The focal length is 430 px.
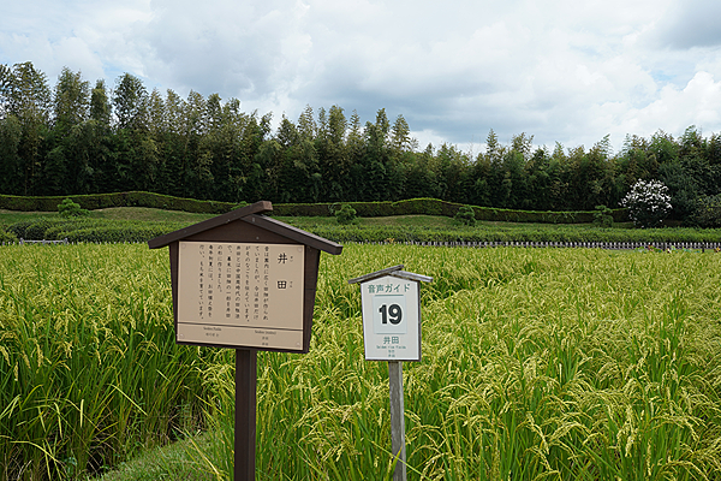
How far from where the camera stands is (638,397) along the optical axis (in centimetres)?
181

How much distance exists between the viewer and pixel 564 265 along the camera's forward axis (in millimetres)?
7324

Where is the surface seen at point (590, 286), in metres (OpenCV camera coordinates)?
(2.40, 0.48, 4.47)

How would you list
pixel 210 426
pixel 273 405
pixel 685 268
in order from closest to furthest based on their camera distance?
1. pixel 273 405
2. pixel 210 426
3. pixel 685 268

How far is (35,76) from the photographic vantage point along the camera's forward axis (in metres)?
38.7

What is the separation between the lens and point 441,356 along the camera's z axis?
2248 millimetres

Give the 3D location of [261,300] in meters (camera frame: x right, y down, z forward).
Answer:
(-0.41, 0.25, 1.78)

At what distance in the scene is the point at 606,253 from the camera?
32.1 feet

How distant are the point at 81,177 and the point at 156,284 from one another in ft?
114

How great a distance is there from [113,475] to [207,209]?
31613mm

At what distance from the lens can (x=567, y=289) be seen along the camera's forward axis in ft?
14.6

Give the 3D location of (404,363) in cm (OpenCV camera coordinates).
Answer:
(26, 72, 251)

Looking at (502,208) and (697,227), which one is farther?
(502,208)

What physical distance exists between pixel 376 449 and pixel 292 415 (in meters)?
0.53

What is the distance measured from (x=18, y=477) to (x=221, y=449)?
1.26 metres

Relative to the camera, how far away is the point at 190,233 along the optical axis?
6.02 feet

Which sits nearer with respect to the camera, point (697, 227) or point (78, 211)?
point (78, 211)

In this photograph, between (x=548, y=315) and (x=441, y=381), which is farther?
(x=548, y=315)

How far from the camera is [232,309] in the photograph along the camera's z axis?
1809 millimetres

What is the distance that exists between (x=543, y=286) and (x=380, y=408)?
3.93 metres

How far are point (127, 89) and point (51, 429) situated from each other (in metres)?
46.5

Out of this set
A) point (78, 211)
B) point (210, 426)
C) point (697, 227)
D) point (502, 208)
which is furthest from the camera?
point (502, 208)

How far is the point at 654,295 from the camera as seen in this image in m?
4.29
